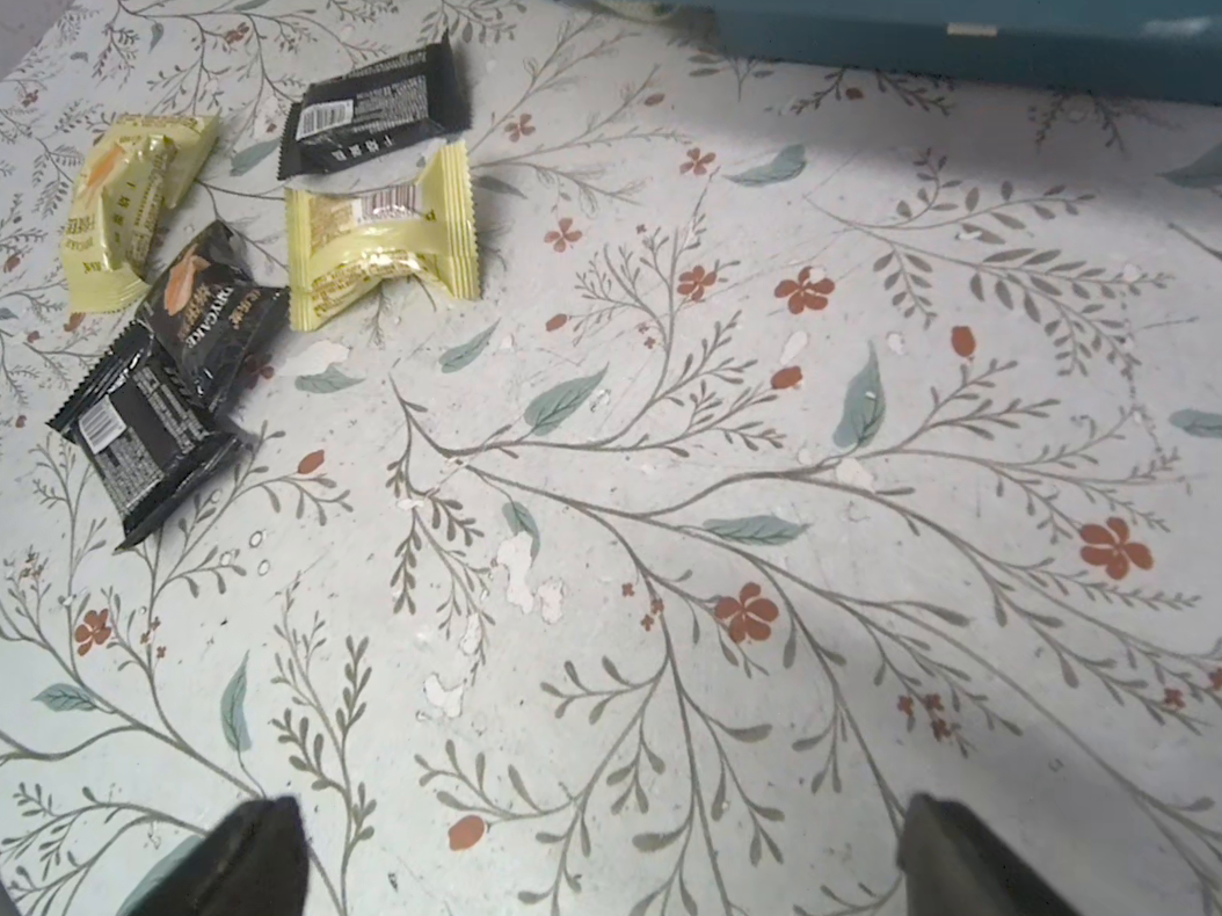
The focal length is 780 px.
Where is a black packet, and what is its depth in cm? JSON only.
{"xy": [395, 104], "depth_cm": 33.9}
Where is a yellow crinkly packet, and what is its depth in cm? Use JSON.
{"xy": [404, 230], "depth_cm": 28.0}
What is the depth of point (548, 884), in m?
0.195
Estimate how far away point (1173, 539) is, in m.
0.183
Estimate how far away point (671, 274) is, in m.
0.266
